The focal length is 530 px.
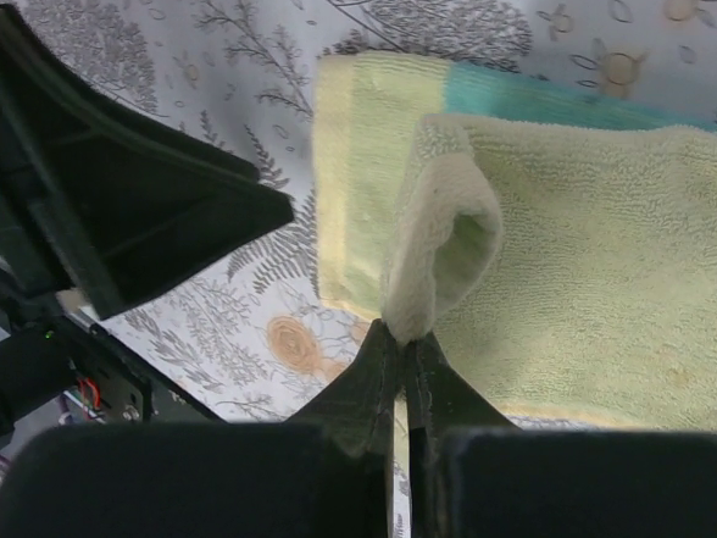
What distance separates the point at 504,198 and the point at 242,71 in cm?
15.7

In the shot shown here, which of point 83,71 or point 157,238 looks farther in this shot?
point 83,71

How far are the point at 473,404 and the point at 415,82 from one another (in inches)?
5.86

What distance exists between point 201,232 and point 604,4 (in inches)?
6.60

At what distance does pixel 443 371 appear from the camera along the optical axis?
0.101m

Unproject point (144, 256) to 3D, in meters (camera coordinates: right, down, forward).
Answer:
(-0.080, -0.005, 0.206)

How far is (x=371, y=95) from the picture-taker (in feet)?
0.694

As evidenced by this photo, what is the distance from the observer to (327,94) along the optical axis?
0.218 meters

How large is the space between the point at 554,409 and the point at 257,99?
193 mm

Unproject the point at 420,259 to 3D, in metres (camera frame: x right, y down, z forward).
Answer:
(0.015, -0.002, 0.130)

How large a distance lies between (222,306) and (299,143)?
135mm

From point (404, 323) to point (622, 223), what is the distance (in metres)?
0.080

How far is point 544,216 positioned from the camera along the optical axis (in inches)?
6.36

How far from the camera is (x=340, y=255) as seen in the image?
0.251 meters

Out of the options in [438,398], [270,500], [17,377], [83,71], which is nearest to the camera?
[270,500]

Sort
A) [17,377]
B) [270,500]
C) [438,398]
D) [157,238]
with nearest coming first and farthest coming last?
1. [270,500]
2. [438,398]
3. [157,238]
4. [17,377]

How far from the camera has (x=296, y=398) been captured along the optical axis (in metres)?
0.345

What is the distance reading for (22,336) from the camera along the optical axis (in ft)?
1.488

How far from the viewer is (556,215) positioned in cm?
16.0

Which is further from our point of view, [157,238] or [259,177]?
[259,177]

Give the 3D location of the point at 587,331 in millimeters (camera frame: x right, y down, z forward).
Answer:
(78, 21, 174)

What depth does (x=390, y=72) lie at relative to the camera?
20.4 centimetres

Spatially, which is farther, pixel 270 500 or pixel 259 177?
pixel 259 177
